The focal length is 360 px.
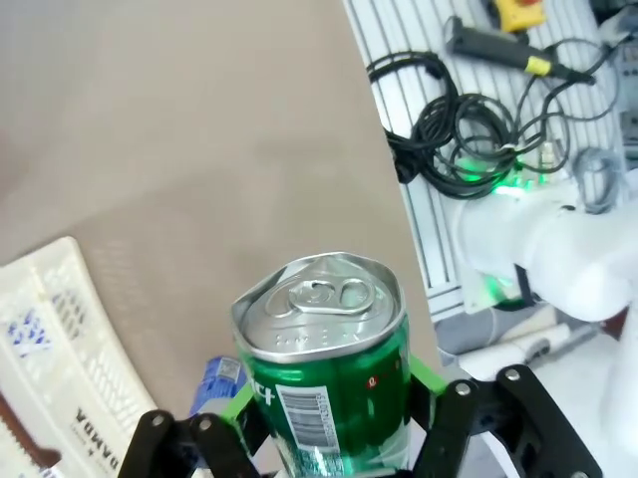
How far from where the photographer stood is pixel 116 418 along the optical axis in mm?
314

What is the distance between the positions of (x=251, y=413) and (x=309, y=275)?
0.169 ft

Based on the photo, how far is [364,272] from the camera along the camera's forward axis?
0.365 feet

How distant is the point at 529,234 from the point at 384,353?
0.35 meters

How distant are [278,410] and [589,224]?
33.9cm

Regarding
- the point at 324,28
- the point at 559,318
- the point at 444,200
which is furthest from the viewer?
the point at 559,318

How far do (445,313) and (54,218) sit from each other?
57.3 cm

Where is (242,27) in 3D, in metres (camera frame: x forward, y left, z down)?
(0.308, 0.086, -0.236)

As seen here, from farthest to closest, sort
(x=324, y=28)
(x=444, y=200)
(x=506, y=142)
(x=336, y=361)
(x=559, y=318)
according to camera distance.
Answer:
1. (x=559, y=318)
2. (x=444, y=200)
3. (x=506, y=142)
4. (x=324, y=28)
5. (x=336, y=361)

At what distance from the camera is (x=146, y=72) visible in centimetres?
31.1

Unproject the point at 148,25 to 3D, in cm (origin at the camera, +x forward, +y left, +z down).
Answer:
(29.7, 19.3, -25.2)

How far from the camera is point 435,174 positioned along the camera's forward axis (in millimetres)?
459

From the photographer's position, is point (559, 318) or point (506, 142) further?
point (559, 318)

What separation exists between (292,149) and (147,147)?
155 millimetres

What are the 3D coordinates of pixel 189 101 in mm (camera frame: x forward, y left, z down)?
(324, 140, -160)

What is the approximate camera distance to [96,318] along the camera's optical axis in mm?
337

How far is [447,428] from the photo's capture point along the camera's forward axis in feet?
0.28

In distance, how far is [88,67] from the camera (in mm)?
301

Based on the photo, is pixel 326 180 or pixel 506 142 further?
pixel 506 142

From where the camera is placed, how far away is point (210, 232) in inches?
14.23

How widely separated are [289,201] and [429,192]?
0.760 feet

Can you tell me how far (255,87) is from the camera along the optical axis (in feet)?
1.07
